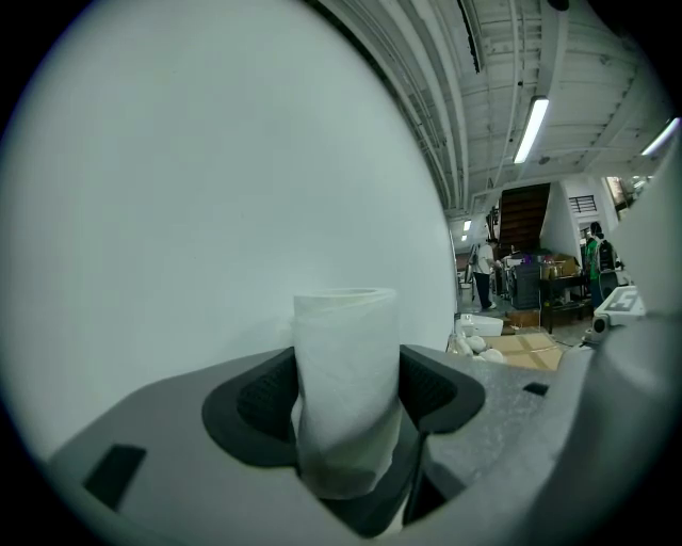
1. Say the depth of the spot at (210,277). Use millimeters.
75 mm
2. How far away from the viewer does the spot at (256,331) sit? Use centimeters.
9.2 cm
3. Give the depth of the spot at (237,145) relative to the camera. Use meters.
0.087 m
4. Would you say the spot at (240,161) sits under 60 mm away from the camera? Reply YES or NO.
NO
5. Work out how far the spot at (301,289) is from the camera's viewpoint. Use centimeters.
12.4 cm
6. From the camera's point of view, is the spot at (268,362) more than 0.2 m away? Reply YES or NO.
NO
